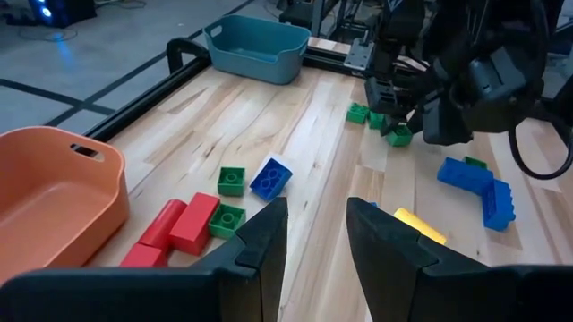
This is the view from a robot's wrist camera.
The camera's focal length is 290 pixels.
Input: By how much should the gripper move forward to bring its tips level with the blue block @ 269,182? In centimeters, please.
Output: 24.7 cm forward.
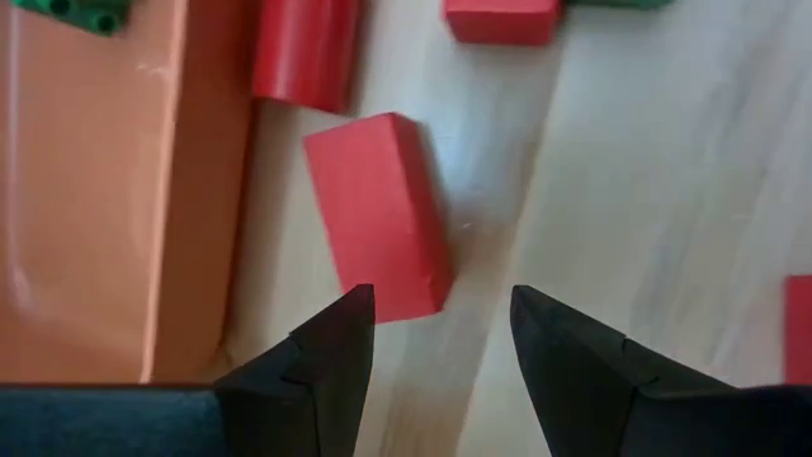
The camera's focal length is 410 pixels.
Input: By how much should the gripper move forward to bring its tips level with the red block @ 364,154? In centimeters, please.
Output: 2.5 cm forward.
